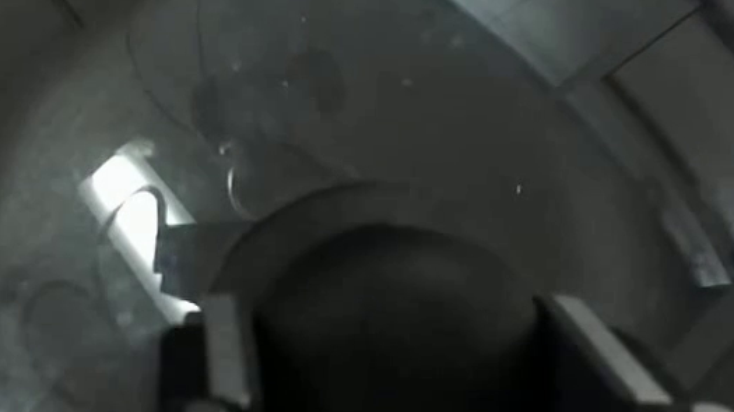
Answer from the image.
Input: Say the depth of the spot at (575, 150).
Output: 8.7 in
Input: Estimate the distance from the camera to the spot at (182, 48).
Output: 8.4 in
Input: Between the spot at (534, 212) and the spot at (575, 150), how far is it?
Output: 0.6 in
